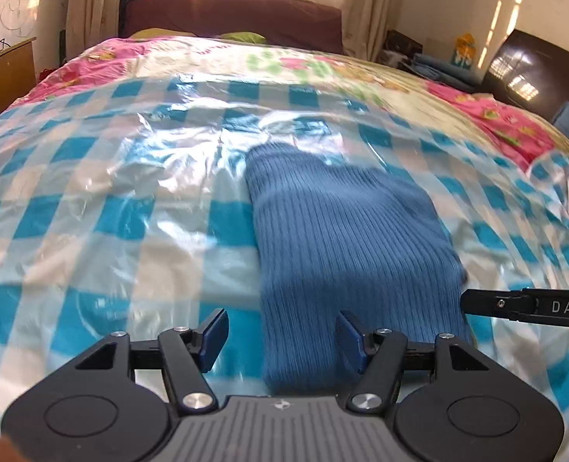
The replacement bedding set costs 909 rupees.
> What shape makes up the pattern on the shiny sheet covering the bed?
Squares, in a checked pattern
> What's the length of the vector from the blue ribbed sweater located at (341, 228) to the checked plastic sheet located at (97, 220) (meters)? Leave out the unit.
0.216
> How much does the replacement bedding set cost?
909 rupees
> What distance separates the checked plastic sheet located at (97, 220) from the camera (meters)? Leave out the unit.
0.226
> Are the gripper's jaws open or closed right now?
They are open
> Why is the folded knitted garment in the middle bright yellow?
The folded garment is actually blue, not yellow.
